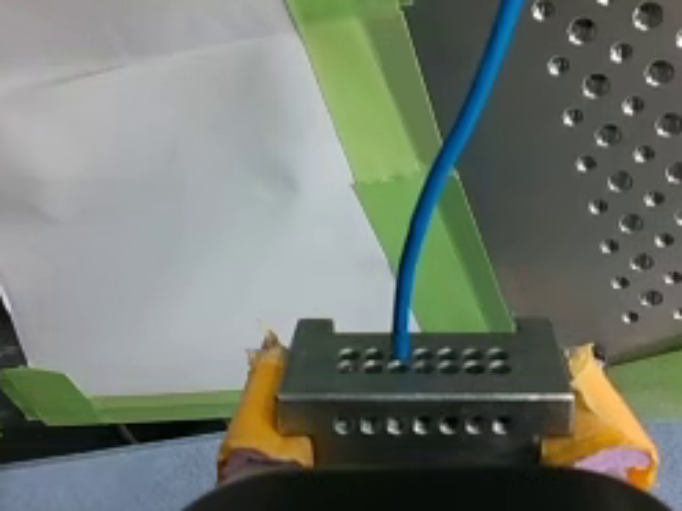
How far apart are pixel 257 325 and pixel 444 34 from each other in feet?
0.644

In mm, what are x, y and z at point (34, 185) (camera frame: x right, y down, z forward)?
(-146, -33, 411)

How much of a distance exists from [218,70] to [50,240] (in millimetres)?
169

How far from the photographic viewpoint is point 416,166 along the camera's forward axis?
1.037ft

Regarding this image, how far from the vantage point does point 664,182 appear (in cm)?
28.8

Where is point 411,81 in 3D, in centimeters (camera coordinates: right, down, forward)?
(2.5, -6.2, 29.1)

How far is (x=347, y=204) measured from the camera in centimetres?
34.0

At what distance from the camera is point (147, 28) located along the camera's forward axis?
315mm

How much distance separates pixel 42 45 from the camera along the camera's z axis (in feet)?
1.129

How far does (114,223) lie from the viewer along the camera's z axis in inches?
15.92

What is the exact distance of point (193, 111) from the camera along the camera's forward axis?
13.20 inches

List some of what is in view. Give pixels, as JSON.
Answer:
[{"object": "blue cable", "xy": [460, 135]}]

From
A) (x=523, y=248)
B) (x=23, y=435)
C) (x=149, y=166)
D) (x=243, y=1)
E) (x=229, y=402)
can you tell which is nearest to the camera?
(x=243, y=1)

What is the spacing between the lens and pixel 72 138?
375 mm

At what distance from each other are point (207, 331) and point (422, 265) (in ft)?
0.452

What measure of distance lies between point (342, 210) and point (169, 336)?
0.156 metres

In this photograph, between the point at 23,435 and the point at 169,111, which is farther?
the point at 23,435

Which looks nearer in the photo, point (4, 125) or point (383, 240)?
point (383, 240)
